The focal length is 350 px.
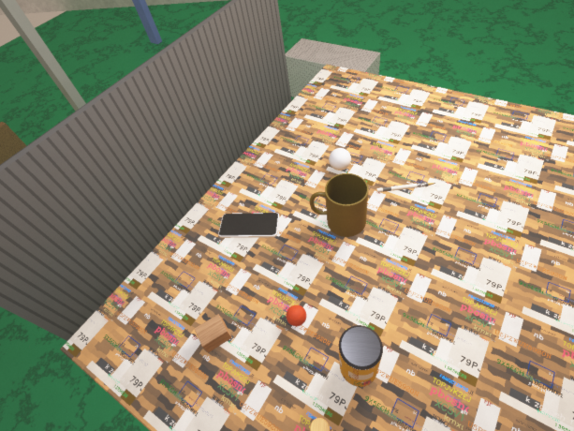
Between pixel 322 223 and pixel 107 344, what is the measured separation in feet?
1.705

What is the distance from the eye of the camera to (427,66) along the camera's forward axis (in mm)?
2522

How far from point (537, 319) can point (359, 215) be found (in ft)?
1.218

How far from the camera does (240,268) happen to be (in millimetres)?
780

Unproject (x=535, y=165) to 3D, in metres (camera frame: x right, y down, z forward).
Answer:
(0.600, -0.121, 0.843)

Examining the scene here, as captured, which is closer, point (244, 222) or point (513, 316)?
point (513, 316)

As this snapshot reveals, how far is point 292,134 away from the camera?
1030 mm

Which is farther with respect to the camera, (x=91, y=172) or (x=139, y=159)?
(x=139, y=159)

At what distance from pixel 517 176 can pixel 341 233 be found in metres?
0.449

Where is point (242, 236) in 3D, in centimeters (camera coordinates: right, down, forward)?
(-10.3, 4.9, 82.4)

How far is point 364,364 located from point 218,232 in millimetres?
463

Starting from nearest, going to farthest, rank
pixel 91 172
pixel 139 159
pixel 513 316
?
pixel 513 316 → pixel 91 172 → pixel 139 159

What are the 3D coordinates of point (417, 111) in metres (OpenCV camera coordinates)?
(0.379, -0.301, 1.018)

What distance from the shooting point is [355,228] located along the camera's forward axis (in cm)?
76.8

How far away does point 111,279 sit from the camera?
1010 mm

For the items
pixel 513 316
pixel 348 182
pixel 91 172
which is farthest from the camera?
pixel 91 172

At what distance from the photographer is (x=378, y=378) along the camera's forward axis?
610mm

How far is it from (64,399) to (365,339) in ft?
4.909

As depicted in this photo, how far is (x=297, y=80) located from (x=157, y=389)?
214.2cm

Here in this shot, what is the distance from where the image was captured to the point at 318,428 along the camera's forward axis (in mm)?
521

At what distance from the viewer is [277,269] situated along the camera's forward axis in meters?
0.766

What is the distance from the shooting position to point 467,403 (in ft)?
1.869
